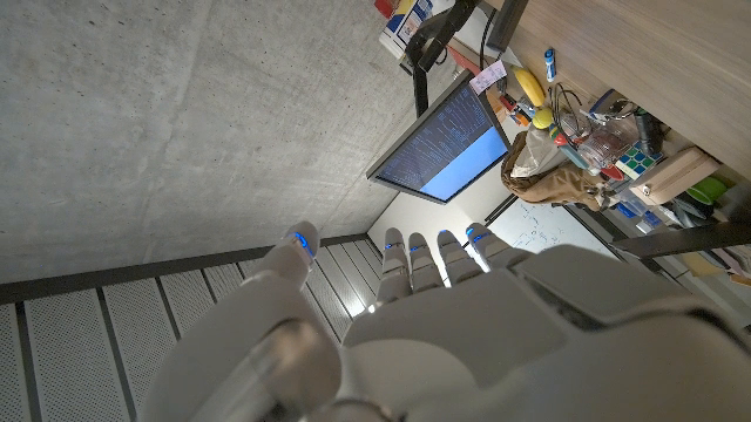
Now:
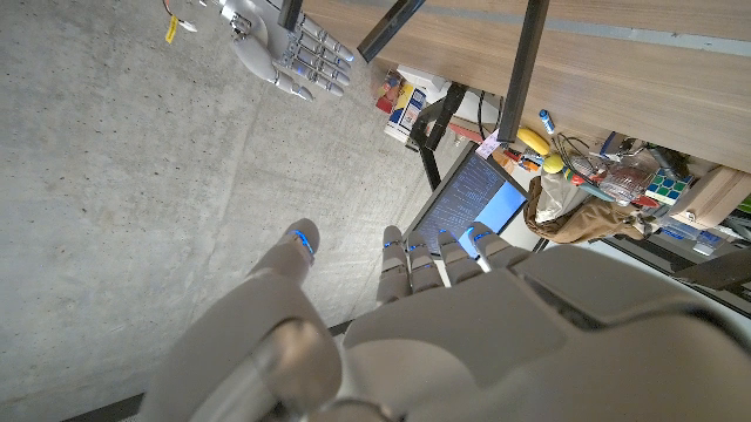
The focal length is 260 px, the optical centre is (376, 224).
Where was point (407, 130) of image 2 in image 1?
[404, 44]
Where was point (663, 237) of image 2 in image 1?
[615, 213]
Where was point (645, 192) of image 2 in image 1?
[616, 162]
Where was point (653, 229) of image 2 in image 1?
[610, 203]
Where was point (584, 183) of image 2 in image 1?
[566, 145]
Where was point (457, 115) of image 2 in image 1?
[460, 38]
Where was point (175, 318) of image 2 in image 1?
[128, 203]
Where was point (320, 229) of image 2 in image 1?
[295, 140]
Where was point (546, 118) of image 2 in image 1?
[550, 61]
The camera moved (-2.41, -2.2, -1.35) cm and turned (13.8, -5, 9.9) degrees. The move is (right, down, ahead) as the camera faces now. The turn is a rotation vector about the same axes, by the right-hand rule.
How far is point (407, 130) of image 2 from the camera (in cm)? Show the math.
Match in image 1: (404, 44)
Lens distortion: small, but non-square pixels can throw off triangulation
Depth by eye: about 111.0 cm
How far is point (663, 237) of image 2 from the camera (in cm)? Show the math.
Match in image 1: (615, 213)
Lens distortion: small
Without the rotation = (615, 213) rotated by (-13.8, 5, -9.9) degrees = (660, 231)
Disparity in y = 231 - 237 = -6 px, too small to triangulate
Depth by eye: about 140.4 cm
